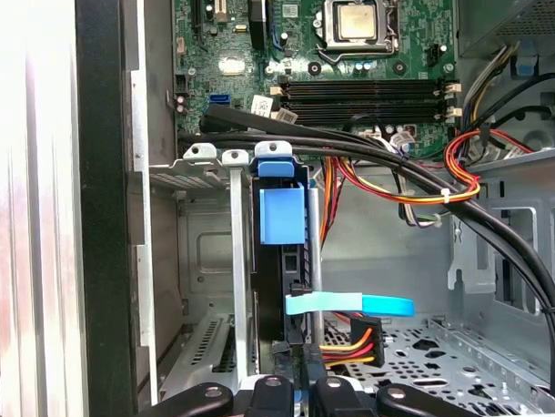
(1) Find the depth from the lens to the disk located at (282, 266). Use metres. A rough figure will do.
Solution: The disk located at (282, 266) lies at roughly 0.17 m from the camera.
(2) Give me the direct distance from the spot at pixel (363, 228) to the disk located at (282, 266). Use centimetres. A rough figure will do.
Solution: The direct distance between the spot at pixel (363, 228) and the disk located at (282, 266) works out to 17 cm.
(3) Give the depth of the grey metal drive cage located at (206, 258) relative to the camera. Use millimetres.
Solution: The camera sees the grey metal drive cage located at (206, 258) at a depth of 318 mm.
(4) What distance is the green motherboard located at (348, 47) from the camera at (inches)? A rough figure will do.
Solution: The green motherboard located at (348, 47) sits 12 in from the camera.
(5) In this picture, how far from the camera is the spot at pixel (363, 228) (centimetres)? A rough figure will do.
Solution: The spot at pixel (363, 228) sits 33 cm from the camera.
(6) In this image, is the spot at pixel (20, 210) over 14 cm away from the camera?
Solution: Yep
